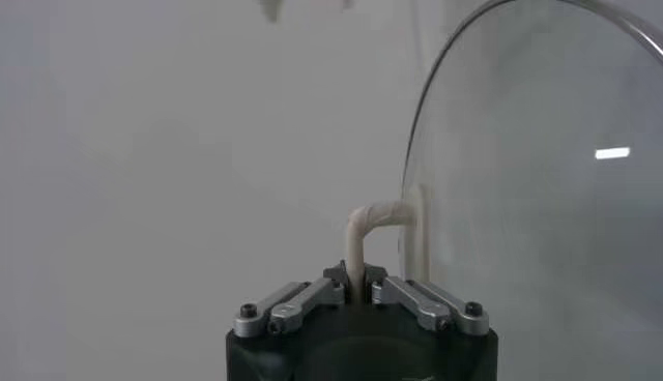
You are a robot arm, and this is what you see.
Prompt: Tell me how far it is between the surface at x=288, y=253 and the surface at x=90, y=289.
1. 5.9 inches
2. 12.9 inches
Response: 2. 12.9 inches

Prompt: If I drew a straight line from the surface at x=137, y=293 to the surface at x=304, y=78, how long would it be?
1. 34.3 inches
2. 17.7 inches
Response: 2. 17.7 inches

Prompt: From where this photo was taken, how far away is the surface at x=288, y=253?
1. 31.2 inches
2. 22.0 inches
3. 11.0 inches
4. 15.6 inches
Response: 2. 22.0 inches

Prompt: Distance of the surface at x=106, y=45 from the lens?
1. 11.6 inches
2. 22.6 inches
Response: 2. 22.6 inches

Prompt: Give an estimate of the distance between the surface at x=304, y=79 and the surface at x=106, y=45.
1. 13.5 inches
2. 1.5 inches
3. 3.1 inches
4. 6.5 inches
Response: 1. 13.5 inches

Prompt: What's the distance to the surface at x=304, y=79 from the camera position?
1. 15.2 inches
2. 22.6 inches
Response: 2. 22.6 inches

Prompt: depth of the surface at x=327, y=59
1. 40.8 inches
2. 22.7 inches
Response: 2. 22.7 inches

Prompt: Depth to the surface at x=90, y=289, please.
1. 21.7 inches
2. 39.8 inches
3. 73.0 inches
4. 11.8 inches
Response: 1. 21.7 inches

